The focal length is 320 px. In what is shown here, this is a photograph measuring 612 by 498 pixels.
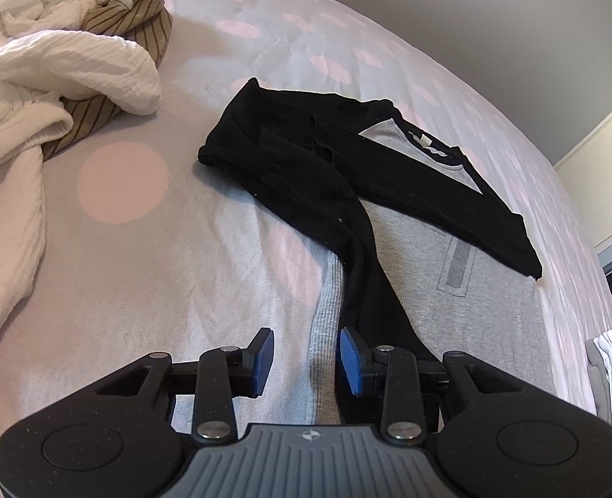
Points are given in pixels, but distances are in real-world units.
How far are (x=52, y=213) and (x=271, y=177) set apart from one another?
0.16m

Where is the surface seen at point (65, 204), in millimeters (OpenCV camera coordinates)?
(-154, -29, 164)

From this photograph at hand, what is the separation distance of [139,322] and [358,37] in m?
0.70

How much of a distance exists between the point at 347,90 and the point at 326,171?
0.22 m

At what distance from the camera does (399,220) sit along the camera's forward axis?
29.6 cm

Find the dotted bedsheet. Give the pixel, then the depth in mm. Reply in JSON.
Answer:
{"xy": [126, 237], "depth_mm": 175}

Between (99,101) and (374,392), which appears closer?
(374,392)

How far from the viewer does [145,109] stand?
21.8 cm

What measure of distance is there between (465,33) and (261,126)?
1.83 m

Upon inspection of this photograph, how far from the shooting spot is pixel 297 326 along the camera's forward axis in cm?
19.7

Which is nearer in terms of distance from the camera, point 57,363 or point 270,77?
point 57,363

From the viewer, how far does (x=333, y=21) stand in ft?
1.97

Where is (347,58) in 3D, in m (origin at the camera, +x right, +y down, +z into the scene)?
(0.069, -0.326, 0.478)

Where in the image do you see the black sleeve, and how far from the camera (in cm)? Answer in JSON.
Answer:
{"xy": [364, 280], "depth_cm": 22.2}

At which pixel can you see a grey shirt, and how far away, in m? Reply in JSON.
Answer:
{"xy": [472, 298], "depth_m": 0.291}

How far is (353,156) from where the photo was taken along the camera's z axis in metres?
0.30

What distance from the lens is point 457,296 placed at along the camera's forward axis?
0.28m

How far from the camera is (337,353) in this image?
0.19 meters

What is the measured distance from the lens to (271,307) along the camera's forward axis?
196mm

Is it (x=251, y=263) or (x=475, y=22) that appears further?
(x=475, y=22)
